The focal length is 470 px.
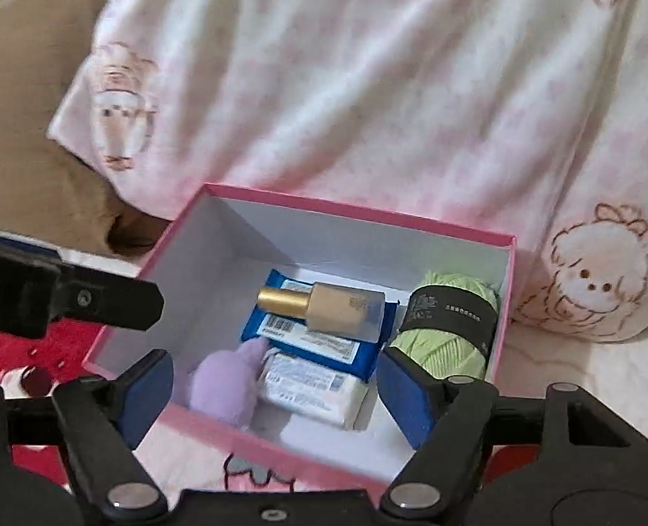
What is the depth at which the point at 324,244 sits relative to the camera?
17.02 inches

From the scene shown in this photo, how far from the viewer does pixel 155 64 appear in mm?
390

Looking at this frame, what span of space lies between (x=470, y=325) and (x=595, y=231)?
0.12 m

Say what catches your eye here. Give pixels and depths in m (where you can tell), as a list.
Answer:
- white packet [312,386]: 0.380 m
- black band [448,326]
- pink-and-white blanket [408,50]: 0.321 m
- blue packet [312,342]: 0.407 m
- pink box [504,267]: 0.361 m
- brown cushion [11,127]: 0.517 m

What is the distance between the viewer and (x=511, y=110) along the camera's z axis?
1.030 feet

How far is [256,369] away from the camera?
38.9 centimetres

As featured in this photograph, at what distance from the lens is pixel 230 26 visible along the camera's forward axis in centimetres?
35.5

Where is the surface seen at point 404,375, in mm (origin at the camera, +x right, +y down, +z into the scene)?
(20, 27, 114)

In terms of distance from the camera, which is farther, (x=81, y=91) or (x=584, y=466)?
(x=81, y=91)

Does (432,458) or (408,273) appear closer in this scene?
(432,458)

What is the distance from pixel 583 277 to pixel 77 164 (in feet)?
1.74

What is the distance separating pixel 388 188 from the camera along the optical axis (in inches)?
15.50

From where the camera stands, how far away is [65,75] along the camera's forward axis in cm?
46.4

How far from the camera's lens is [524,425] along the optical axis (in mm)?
89

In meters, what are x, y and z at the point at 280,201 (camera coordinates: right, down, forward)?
(-0.037, -0.052, 0.407)

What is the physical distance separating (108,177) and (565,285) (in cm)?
47.1

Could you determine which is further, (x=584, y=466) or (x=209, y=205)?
(x=209, y=205)

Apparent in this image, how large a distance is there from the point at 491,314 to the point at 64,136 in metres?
0.47
